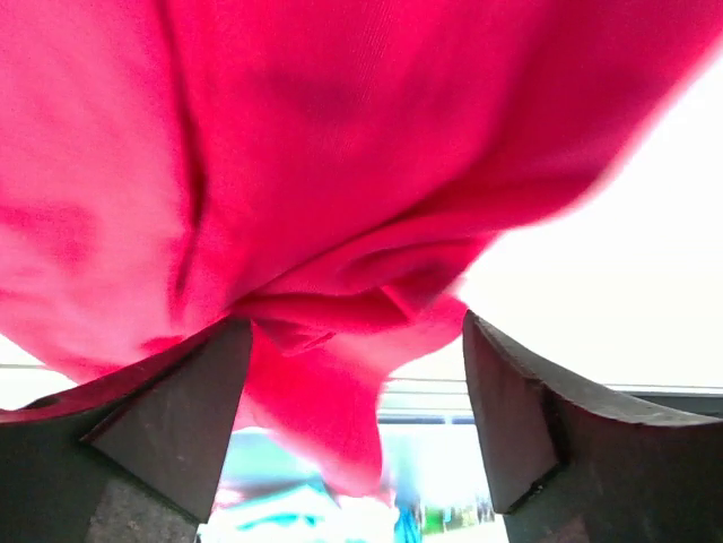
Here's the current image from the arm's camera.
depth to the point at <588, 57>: 95 millimeters.
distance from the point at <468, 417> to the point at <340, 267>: 219 millimeters.
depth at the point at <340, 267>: 144 millimeters.
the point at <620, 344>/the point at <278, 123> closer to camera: The point at <278, 123>.
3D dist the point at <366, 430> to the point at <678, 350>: 181 millimeters.
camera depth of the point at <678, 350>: 247 millimeters.
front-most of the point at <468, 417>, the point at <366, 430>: The point at <366, 430>.
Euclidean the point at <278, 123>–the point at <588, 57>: 71 millimeters.
